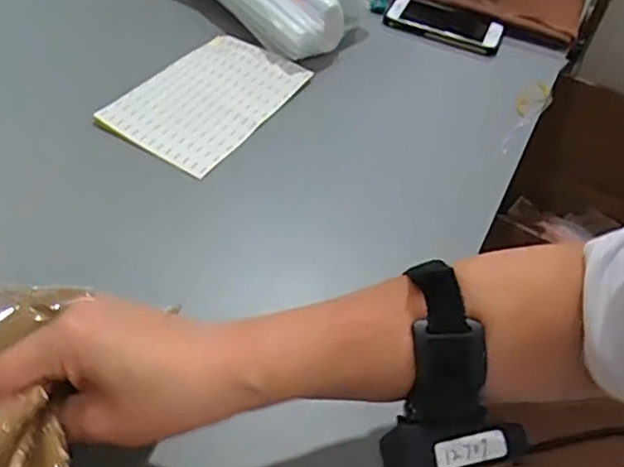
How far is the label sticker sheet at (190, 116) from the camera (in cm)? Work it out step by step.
Edges: (93, 117), (312, 73)
Real span: about 22.2 cm
Span in the image = sqrt((312 - 93)^2 + (117 - 73)^2) = 223 px
Focal length: about 640 px
Depth = focal length * real span / span in the image = 640 * 22.2 / 223 = 63.7 cm
